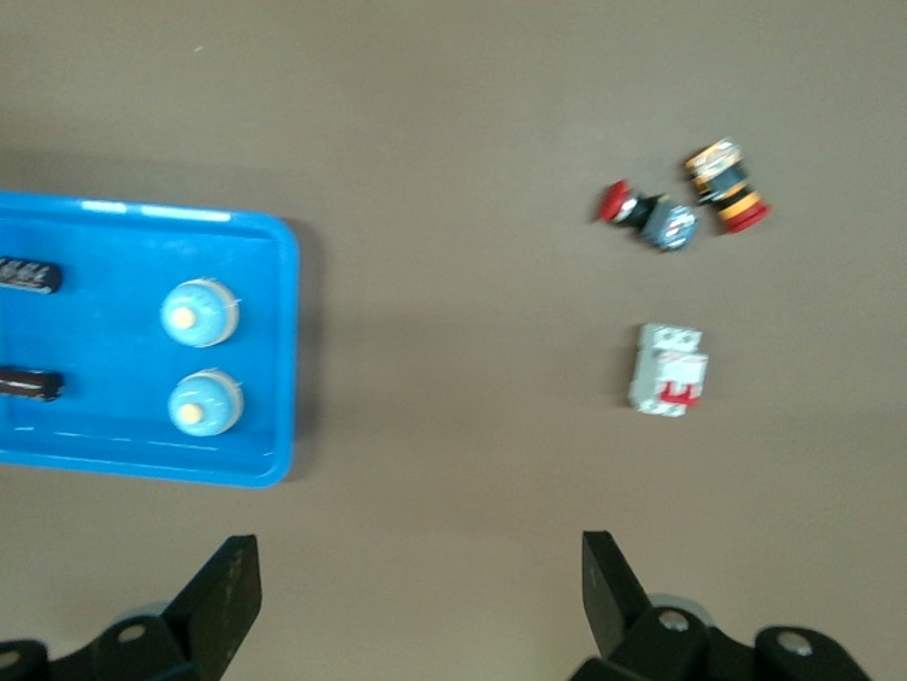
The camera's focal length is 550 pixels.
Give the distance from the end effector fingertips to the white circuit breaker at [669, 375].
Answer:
35.4 cm.
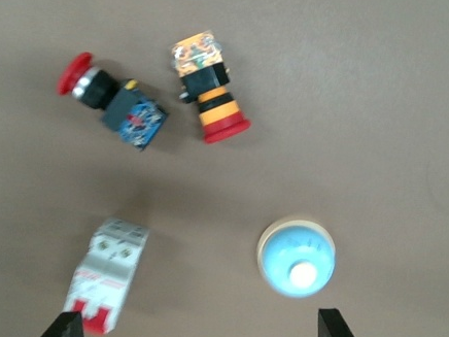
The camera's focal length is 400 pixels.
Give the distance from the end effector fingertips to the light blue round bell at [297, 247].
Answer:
15.9 cm.
